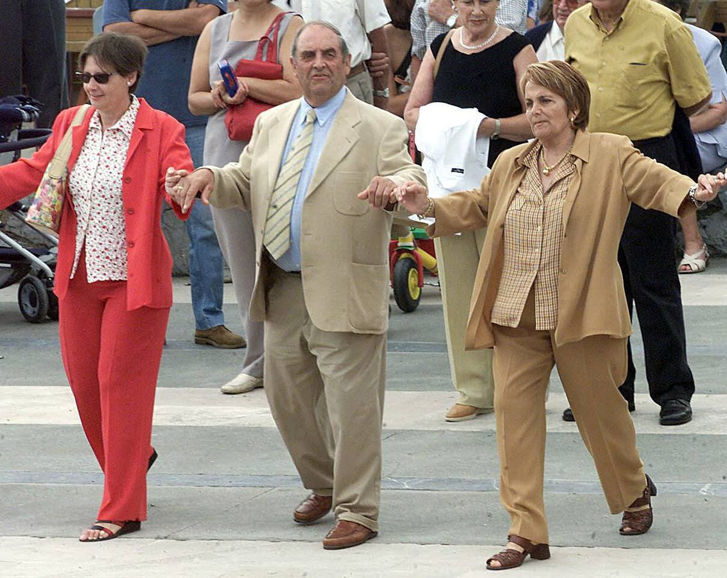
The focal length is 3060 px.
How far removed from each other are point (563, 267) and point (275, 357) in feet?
4.27

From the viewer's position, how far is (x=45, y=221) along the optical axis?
11.4 meters

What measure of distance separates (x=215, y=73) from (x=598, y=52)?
9.48 feet

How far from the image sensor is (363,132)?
1105cm

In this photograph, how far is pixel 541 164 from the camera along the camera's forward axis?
35.3 ft

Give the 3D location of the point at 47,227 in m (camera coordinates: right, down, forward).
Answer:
(-1.19, -0.23, 11.52)

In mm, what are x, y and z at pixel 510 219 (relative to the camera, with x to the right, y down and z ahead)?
(512, -240, 10617)

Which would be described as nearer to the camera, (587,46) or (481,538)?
(481,538)

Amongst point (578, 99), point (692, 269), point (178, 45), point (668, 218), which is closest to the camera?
point (578, 99)

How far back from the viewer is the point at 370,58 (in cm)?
1700

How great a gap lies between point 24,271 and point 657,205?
35.0 ft

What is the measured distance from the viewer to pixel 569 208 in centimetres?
1045

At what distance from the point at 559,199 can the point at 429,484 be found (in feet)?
7.06

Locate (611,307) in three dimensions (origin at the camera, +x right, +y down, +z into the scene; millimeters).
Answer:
(843, 65, 10414)

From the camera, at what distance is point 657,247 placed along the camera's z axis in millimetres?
13945

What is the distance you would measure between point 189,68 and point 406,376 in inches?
111

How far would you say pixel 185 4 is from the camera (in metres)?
18.4

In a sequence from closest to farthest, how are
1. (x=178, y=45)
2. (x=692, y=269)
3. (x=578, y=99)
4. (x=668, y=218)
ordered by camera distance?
(x=578, y=99) → (x=668, y=218) → (x=178, y=45) → (x=692, y=269)

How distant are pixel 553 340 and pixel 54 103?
1351cm

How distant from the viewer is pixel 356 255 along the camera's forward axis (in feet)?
36.0

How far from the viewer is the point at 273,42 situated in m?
15.7

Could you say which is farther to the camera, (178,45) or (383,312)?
(178,45)
